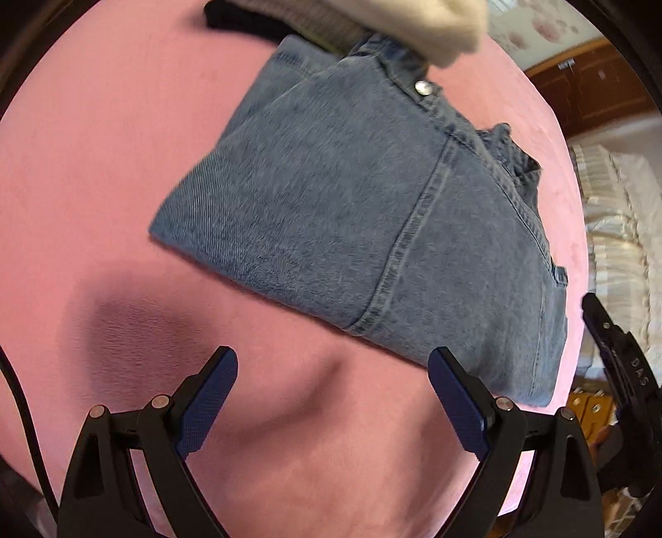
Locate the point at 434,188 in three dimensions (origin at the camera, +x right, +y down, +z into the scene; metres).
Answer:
(0.081, -0.072, 0.178)

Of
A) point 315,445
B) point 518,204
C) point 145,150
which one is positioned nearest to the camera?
point 145,150

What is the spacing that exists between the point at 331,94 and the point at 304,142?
5.3 centimetres

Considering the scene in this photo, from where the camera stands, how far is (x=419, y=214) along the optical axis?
16.8 cm

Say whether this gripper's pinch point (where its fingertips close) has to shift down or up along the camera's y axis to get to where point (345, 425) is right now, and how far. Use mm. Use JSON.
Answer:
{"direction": "down", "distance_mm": 67}

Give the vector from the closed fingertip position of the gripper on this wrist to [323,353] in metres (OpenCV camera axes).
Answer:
(-0.004, 0.012, 0.028)

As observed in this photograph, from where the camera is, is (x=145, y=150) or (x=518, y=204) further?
(x=518, y=204)

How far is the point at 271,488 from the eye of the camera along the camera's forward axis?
135 millimetres

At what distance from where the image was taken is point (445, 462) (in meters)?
0.190

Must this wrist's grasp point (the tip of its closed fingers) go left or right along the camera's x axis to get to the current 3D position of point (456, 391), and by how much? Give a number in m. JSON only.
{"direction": "right", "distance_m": 0.047}

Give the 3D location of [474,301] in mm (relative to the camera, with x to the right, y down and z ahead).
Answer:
(111, 16, 174)

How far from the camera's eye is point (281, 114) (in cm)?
13.8

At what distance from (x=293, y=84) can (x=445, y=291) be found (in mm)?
186

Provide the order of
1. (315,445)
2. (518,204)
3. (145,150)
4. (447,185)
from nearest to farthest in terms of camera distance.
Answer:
(145,150)
(315,445)
(447,185)
(518,204)

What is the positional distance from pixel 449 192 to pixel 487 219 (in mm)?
48

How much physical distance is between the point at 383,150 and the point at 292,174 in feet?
0.234

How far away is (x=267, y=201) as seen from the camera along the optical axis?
13.0 centimetres

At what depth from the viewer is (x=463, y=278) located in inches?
6.80

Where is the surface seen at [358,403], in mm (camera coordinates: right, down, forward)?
(19, 87, 165)

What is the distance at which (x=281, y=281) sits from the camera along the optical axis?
134 millimetres

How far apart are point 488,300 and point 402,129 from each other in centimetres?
15.6

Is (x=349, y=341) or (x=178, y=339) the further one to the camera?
(x=349, y=341)

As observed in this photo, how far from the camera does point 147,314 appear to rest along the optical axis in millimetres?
121

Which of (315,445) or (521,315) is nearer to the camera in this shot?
(315,445)

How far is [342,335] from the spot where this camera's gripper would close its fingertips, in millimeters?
35

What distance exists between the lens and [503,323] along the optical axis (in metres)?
0.193

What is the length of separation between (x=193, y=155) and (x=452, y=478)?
371 mm
